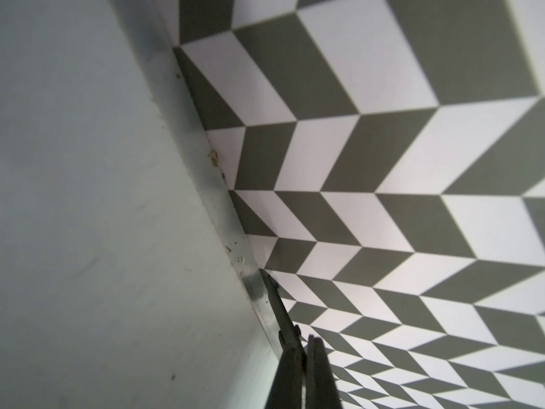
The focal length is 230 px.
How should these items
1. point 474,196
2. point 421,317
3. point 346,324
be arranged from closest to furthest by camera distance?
point 474,196 < point 421,317 < point 346,324

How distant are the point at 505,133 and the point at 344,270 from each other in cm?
7.8

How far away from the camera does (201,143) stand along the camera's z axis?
0.092m

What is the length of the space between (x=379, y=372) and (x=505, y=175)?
159mm

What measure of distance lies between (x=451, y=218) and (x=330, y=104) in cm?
5.6

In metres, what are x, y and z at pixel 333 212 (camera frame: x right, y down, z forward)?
(0.026, 0.003, 0.095)

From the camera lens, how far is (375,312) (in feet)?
0.402

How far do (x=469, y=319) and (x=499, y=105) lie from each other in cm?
9.2

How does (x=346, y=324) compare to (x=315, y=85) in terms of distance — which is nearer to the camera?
(x=315, y=85)

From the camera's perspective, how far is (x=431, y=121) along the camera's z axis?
0.064 metres

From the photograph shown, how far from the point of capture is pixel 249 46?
7.1cm

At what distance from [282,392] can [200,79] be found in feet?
0.317

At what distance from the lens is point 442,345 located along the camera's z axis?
117mm

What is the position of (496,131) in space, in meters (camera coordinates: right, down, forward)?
(0.060, -0.018, 0.059)

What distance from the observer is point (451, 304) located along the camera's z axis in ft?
0.324

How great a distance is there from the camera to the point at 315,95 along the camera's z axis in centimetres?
7.3

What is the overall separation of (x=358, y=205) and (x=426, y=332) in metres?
0.086

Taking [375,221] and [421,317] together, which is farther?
[421,317]

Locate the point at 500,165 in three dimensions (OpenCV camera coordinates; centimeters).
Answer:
(6.5, -1.1, 6.3)

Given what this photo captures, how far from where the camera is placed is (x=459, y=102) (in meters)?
0.059

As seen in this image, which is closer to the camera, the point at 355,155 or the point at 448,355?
the point at 355,155

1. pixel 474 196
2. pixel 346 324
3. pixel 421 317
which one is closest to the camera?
pixel 474 196

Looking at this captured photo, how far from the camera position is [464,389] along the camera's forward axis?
13.4 cm
